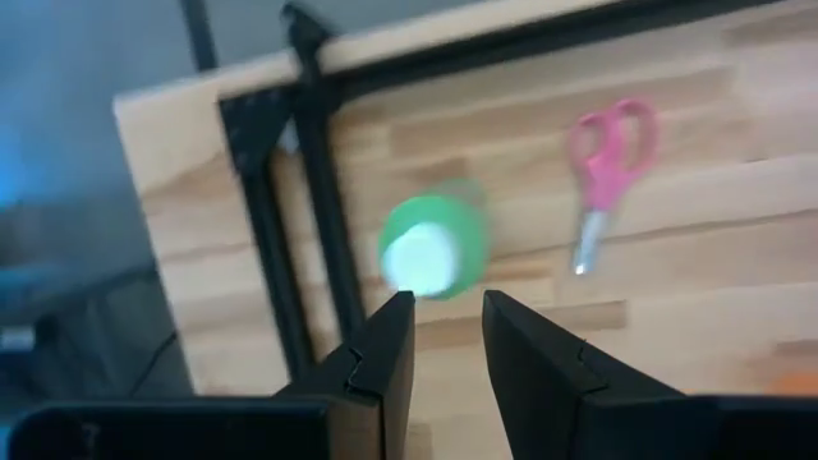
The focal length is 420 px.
- tool tip to the pink scissors at (603, 161): 23 centimeters
- the green paint bottle at (432, 248) forward distance from tips along the tool axis: 5 centimeters
